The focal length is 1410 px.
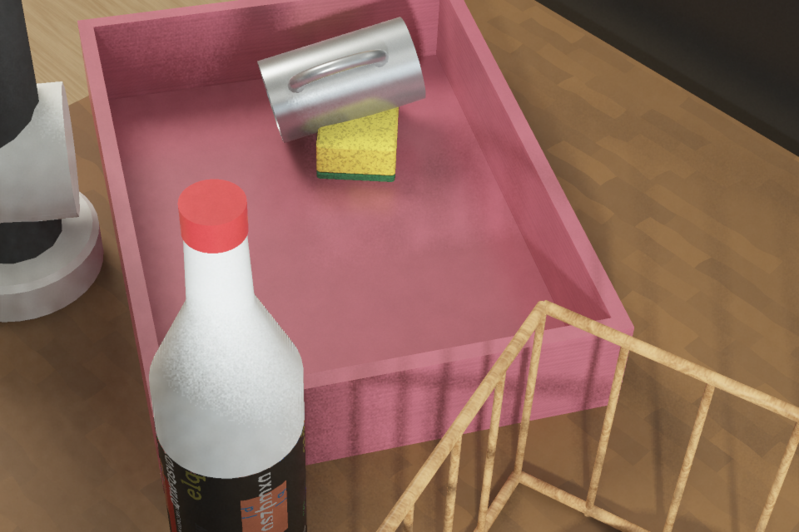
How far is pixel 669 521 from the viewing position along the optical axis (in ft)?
2.72

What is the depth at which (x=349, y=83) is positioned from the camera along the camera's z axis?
104.5cm

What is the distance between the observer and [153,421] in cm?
82.8

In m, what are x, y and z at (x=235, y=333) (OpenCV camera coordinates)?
(-0.076, 0.031, 0.653)

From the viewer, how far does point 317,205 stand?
1052mm

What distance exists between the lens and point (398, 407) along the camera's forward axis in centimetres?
87.1

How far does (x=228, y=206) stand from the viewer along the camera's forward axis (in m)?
0.61

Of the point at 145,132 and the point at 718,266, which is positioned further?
the point at 145,132

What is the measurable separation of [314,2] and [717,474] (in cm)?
48.9

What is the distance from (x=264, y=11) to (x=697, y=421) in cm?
52.5

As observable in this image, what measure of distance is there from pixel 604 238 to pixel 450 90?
20.1 cm

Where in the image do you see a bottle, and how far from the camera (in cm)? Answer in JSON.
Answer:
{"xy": [227, 385], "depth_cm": 66.1}

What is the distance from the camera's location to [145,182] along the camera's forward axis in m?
1.06

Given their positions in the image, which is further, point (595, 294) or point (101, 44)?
point (101, 44)

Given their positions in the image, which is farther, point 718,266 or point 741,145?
point 741,145

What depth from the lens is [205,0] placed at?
232.0cm

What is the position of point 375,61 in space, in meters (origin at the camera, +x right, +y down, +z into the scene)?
(-0.017, -0.148, 1.020)

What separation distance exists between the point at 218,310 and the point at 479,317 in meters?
0.36
